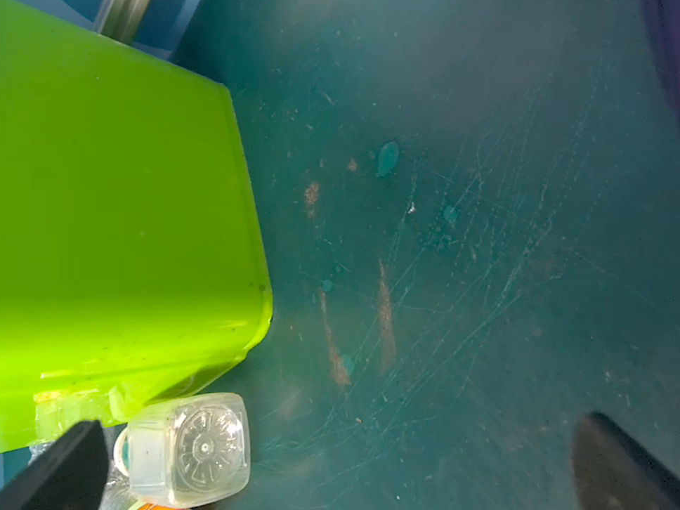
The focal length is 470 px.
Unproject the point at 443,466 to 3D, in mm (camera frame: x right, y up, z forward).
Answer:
(49, -92, 247)

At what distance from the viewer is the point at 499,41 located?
22.9cm

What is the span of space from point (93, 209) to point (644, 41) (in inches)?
11.35

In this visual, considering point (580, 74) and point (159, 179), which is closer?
point (580, 74)

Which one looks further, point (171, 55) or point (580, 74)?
point (171, 55)

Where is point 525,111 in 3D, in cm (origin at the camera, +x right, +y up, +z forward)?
(8.7, 6.5, 22.0)

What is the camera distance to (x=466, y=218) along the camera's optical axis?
0.790ft

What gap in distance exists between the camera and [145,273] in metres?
0.284

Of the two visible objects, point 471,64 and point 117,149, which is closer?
point 471,64

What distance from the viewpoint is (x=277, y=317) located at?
34.4 centimetres

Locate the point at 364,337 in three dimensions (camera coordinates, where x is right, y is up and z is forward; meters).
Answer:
(0.014, -0.042, 0.286)

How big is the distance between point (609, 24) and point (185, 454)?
0.320m

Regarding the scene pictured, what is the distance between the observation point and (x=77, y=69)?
30.4 centimetres

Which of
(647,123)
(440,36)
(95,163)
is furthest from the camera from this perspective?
(95,163)

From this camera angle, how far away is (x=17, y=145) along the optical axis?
25.5 centimetres

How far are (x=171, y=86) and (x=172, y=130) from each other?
0.044 m

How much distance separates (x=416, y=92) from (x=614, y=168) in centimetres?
11.2

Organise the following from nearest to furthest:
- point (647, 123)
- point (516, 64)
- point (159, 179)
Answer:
point (647, 123)
point (516, 64)
point (159, 179)

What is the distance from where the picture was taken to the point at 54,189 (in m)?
0.261

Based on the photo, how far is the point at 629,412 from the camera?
0.191 m

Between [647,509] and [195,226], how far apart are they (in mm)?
287

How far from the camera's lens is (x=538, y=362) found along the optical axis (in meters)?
0.215

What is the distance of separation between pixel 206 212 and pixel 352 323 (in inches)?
5.07
